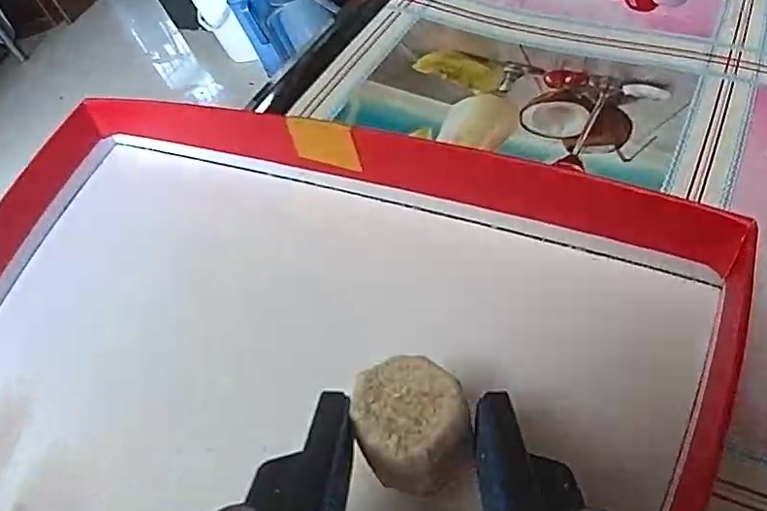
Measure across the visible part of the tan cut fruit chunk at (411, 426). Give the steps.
Real span ≈ 3.0 cm
Endpoints: (411, 355), (411, 494)
Apparent span = 494 - 355 = 139 px
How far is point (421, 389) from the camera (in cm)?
12.2
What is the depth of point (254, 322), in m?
0.172
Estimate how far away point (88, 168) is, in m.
0.239
